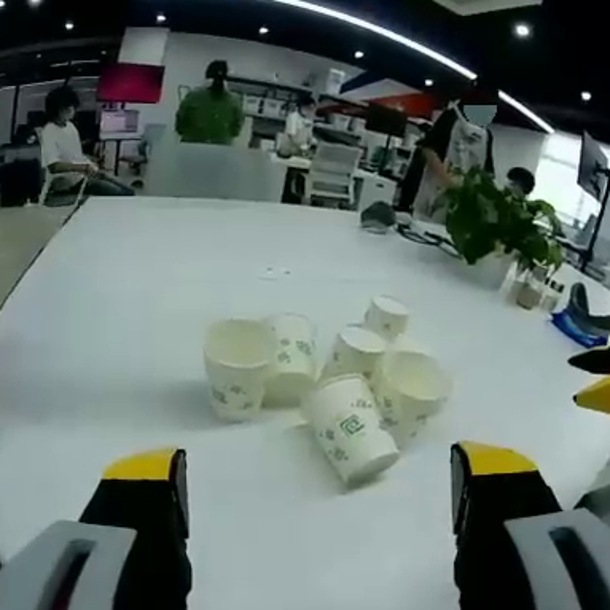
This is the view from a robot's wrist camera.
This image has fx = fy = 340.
Is the plant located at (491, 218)'s pixel x-coordinate less than half the image width?

no

Moving the plant and the white paper cup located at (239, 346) only sideways so that one eclipses the other as seen from the camera, which gets eclipsed, the white paper cup or the plant?

the plant

If the arm must stay on the far side of the plant from the white paper cup, which side of the plant should it be on, right or left?

right

